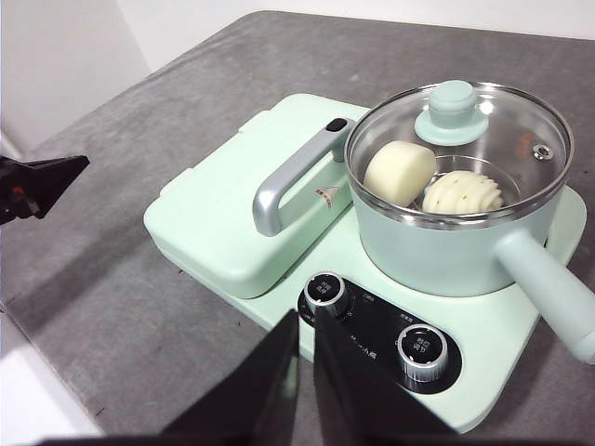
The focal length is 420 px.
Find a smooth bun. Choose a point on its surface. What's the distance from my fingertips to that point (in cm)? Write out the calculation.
Where the fingertips would meet: at (308, 322), depth ≈ 12.3 cm
Smooth bun: at (397, 172), depth ≈ 33.5 cm
Forward = object depth − fingertip depth = 33.5 − 12.3 = 21.2 cm
Right of the fingertips ≈ 7.3 cm
Down from the fingertips ≈ -6.9 cm
Total distance = √(forward² + right² + down²) = √(21.2² + 7.3² + (-6.9)²) = 23.5 cm
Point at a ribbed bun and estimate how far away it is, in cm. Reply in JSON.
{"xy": [463, 193], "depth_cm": 31.3}
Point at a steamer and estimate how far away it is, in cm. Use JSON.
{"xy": [465, 238], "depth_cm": 27.4}
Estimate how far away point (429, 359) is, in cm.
27.9
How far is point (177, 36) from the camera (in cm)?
128.7
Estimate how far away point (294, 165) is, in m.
0.36
